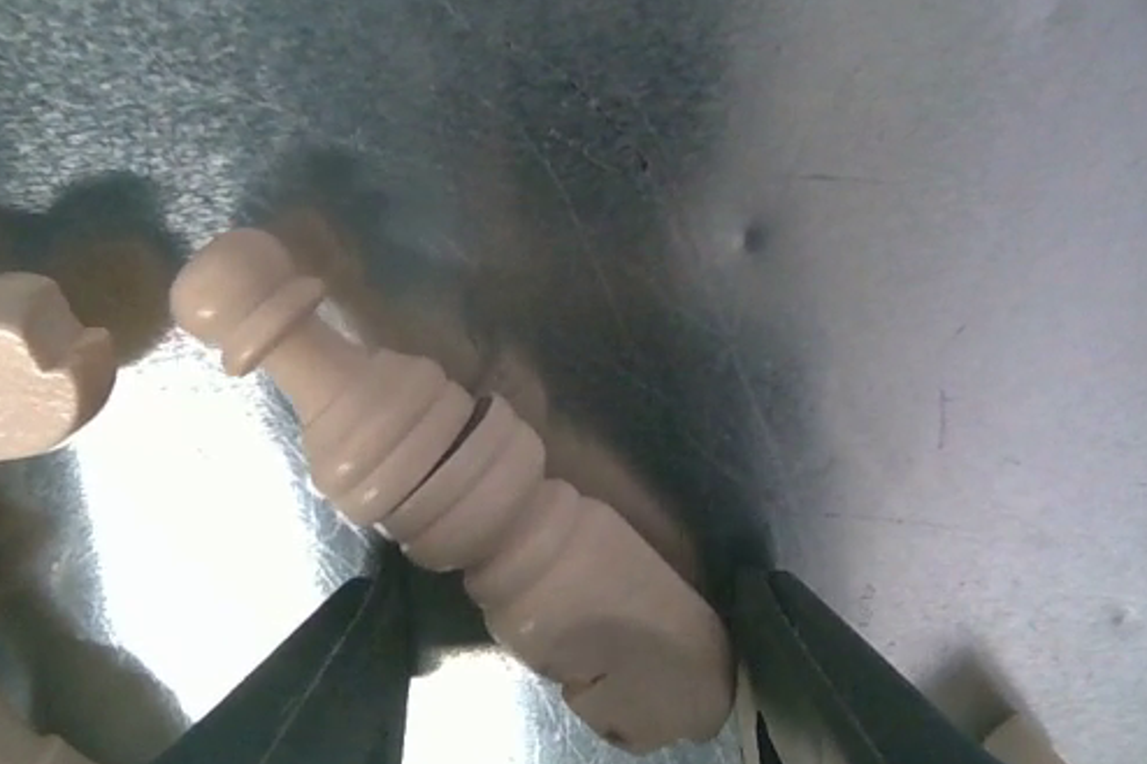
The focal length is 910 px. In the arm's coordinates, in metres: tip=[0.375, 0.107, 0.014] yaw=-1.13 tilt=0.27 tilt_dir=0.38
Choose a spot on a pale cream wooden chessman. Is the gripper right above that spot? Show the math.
Pale cream wooden chessman: at (421, 463)
Spot straight below the gripper: (569, 620)
Offset right in the image ≈ -0.014 m
Offset up in the image ≈ 0.022 m
Image right, in the arm's axes = (cos(yaw), sin(yaw)) = (cos(-1.13), sin(-1.13)) = (0.427, -0.904)
Image up, in the arm's axes = (-sin(yaw), cos(yaw)) = (0.904, 0.427)
Move = offset right × image right + offset up × image up = -0.014 × (0.427, -0.904) + 0.022 × (0.904, 0.427) = (0.014, 0.022) m
New position = tip + move = (0.375, 0.107) + (0.014, 0.022) = (0.389, 0.129) m
Distance to move = √(0.014² + 0.022²) = 0.026 m
Lined up (within 0.02 m)? 0.026 ≥ 0.02, so no
